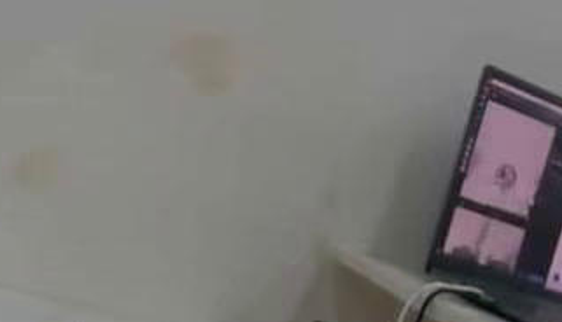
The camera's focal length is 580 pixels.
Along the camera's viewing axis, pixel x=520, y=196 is 76.4 cm out.
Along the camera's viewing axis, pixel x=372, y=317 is 77.1 cm out.
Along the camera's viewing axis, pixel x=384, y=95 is 76.7 cm out.
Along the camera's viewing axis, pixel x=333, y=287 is 77.5 cm out.
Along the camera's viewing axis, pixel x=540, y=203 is 77.8 cm out.
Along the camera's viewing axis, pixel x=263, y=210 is 72.5 cm out.
